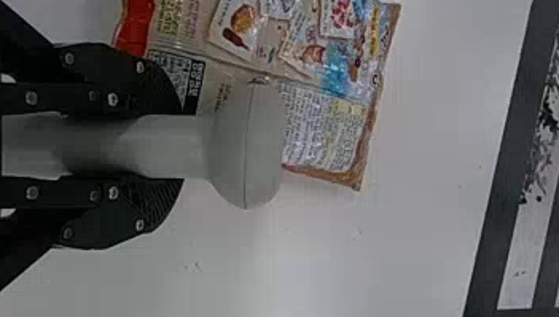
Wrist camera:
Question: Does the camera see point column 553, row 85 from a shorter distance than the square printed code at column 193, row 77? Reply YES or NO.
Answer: NO

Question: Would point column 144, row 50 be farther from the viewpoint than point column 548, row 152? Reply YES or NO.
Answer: NO

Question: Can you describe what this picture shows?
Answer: A black gripper is around a smooth pale grey object with a rounded, wider end, over a colorful printed package lying on a white surface.

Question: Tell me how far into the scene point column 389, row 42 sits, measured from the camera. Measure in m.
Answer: 0.286

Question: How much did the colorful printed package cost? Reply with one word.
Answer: Unknown

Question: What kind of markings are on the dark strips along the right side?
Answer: Between the dark strips there is a pale band with scattered black, speckled marks.

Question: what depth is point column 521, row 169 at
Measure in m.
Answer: 1.917

